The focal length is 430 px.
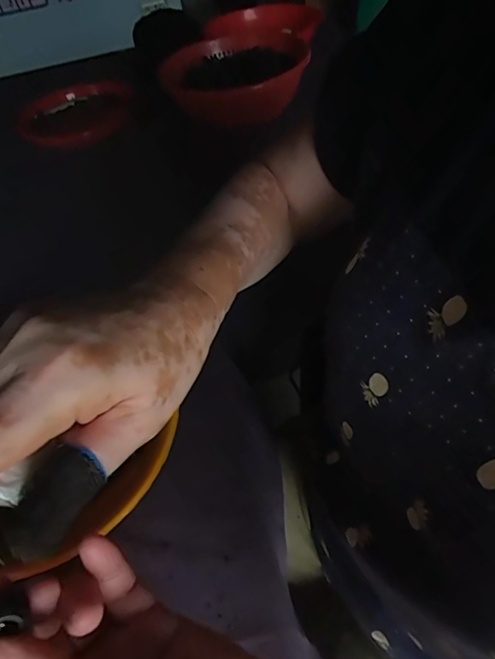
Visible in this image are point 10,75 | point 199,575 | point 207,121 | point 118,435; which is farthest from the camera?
point 10,75

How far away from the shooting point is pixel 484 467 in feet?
0.646

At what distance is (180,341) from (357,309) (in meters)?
0.115

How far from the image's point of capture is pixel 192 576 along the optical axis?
1.056ft

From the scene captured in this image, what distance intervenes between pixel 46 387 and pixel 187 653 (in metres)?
0.116

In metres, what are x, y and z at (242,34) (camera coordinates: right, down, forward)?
(-0.009, -0.571, 0.833)

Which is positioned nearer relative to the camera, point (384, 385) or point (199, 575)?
point (384, 385)

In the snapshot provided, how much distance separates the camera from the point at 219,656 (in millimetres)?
163

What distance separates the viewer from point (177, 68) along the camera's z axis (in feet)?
2.278

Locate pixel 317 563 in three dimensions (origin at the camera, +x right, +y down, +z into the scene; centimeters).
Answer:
(7.3, 24.4, 44.9)

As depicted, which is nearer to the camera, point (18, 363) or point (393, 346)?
point (18, 363)

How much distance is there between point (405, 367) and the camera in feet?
0.763

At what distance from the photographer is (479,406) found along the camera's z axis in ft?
0.647

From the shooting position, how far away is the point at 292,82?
0.696 metres

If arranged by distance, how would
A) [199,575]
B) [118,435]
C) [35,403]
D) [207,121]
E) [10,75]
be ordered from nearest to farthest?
[35,403]
[118,435]
[199,575]
[207,121]
[10,75]

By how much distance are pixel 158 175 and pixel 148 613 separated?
726 millimetres

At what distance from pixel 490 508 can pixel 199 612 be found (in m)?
0.220

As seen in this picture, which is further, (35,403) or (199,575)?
(199,575)

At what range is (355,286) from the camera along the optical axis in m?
0.254

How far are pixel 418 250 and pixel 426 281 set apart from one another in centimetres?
1.6

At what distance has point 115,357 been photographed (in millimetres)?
160

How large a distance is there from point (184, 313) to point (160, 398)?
0.136ft

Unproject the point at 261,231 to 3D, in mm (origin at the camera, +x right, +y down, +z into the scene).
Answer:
(10, -68, 298)
